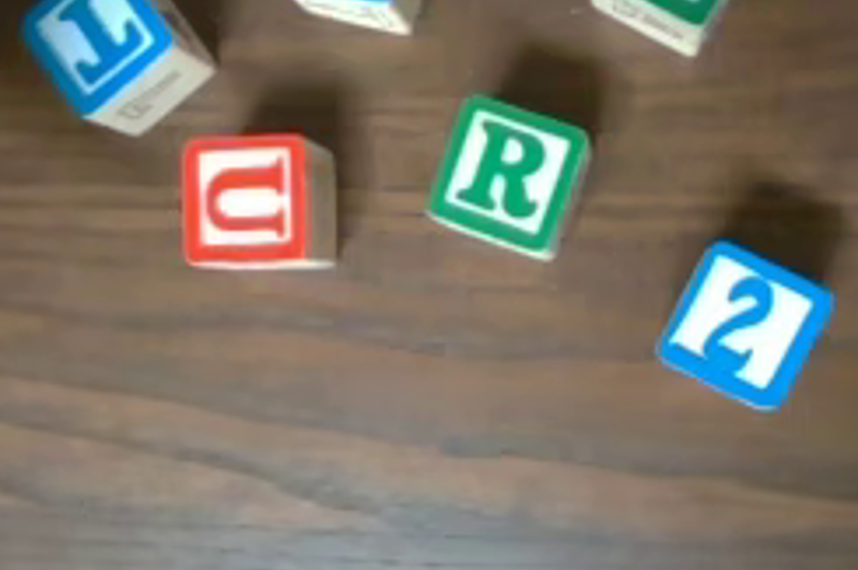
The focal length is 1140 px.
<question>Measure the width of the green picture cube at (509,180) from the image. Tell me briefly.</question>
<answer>Around 3.1 centimetres across.</answer>
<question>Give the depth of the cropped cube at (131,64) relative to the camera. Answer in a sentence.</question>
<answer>That's 27.3 centimetres.</answer>
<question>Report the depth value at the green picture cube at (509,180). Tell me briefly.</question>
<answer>Around 26.0 centimetres.</answer>
